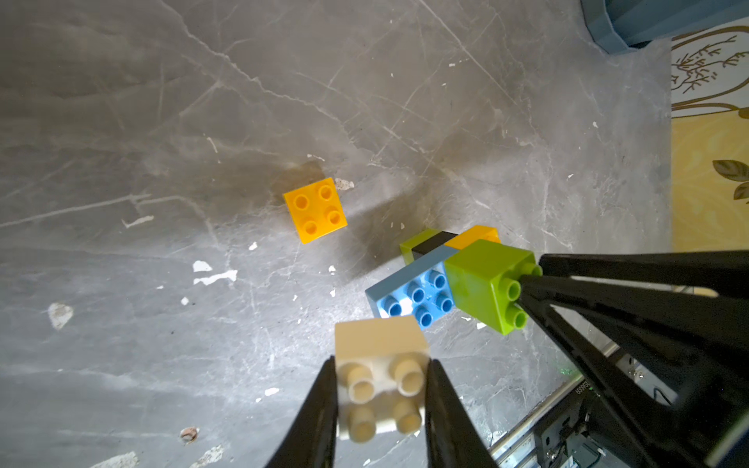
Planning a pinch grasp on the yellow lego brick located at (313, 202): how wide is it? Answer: About 3.1cm, judging by the image.
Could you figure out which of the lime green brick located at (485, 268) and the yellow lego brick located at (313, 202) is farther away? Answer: It would be the yellow lego brick.
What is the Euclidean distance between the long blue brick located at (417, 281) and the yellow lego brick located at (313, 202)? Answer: Around 7.8cm.
